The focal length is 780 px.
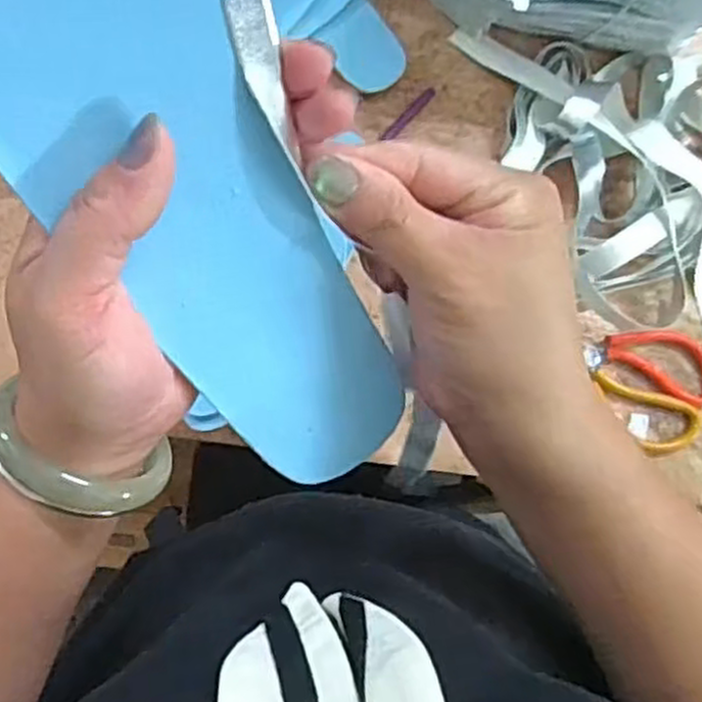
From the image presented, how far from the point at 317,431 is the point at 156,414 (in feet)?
0.221

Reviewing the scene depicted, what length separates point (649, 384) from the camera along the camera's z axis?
29.19 inches

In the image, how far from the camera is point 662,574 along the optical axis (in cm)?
30.1

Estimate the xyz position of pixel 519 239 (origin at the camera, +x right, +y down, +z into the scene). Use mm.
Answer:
(52, -36, 262)

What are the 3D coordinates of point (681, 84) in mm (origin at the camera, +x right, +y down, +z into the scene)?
(285, -234, 744)

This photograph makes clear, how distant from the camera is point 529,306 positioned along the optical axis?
0.866 ft

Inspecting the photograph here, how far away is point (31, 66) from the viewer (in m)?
0.198

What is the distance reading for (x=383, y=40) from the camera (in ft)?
2.424

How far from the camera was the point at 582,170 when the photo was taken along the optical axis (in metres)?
0.731

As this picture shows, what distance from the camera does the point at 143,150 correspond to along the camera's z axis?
211 millimetres

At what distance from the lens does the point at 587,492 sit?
283mm

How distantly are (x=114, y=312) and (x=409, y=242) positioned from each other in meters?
0.096

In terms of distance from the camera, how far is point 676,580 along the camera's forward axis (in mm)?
303

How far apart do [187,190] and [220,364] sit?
0.063 meters

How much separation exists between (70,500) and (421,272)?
146 millimetres

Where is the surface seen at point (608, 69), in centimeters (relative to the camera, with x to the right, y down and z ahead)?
(23.4, -26.3, 77.9)
